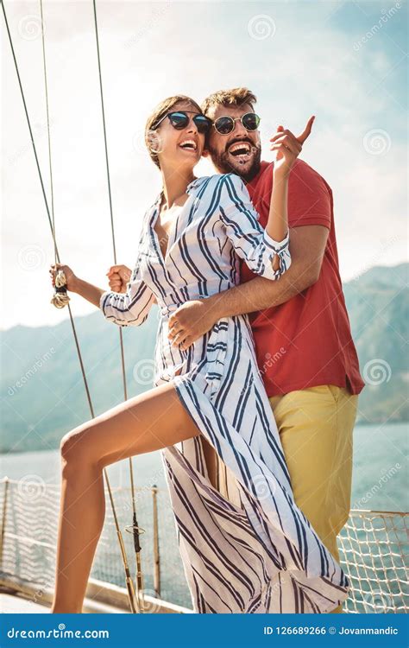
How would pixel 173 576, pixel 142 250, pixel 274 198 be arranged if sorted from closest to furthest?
pixel 274 198 < pixel 142 250 < pixel 173 576

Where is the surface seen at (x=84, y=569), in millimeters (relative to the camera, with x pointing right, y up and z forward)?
(-370, -760, 2416)

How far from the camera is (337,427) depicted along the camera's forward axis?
293 cm

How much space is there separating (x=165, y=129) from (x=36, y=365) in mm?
2573

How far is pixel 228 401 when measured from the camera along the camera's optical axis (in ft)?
8.88

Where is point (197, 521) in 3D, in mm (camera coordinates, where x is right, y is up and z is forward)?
(-27, -725, 2869)

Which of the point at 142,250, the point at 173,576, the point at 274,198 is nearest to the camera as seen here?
the point at 274,198

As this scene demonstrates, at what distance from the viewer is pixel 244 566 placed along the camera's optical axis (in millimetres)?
2807

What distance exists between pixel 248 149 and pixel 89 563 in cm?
175

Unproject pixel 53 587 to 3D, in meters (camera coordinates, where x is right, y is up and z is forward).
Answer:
(-0.48, -0.83, 2.47)

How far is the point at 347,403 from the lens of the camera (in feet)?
9.89

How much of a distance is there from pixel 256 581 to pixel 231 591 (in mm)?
121

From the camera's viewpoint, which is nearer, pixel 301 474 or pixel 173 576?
pixel 301 474

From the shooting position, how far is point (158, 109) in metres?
3.08

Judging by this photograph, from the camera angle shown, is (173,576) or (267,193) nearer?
(267,193)

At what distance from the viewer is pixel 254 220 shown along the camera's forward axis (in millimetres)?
2795

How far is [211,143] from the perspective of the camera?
324 cm

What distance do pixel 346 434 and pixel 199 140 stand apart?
1270 mm

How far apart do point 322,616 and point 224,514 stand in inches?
19.4

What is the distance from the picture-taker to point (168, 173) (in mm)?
3105

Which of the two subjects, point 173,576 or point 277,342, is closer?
point 277,342

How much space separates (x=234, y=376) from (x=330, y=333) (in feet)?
1.46

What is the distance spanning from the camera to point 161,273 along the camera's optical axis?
295 centimetres
